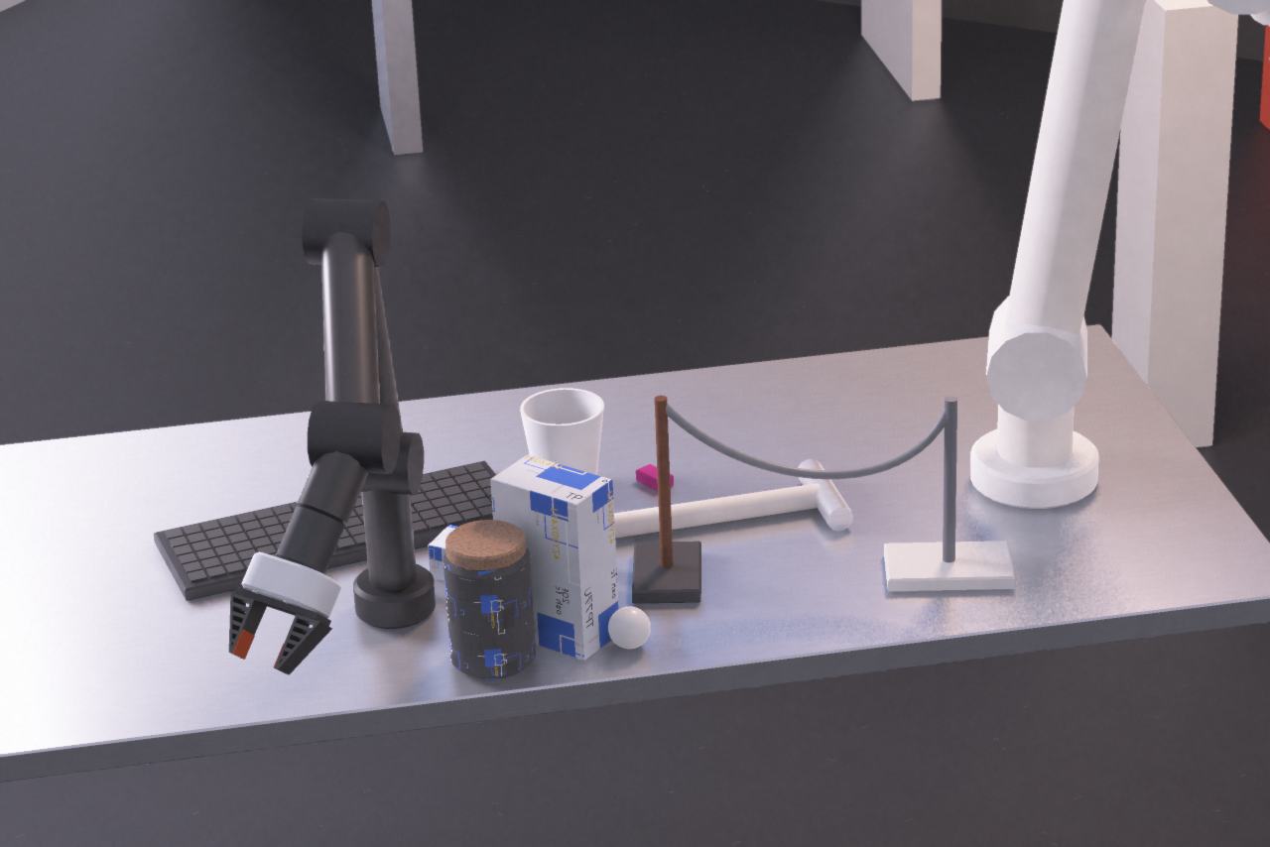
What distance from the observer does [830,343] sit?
4699 millimetres

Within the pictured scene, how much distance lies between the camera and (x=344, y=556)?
2.855 meters

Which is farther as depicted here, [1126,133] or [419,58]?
[419,58]

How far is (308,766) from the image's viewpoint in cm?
363.9

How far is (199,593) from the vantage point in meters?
2.809

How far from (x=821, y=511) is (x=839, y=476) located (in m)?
0.151

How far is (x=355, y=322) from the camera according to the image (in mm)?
2455

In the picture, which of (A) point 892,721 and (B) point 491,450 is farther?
(A) point 892,721

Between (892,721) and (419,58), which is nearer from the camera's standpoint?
(892,721)

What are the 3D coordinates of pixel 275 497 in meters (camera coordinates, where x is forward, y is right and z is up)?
(2.995, -0.376, -0.077)

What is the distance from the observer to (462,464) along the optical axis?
3046mm

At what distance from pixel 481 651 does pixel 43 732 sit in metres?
0.404

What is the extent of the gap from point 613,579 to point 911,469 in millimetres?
447

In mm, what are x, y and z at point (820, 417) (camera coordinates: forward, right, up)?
(3114, 201, 7)

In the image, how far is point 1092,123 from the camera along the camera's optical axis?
274.3 centimetres

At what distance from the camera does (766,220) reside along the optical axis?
5172 mm

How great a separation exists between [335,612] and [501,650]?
219 mm
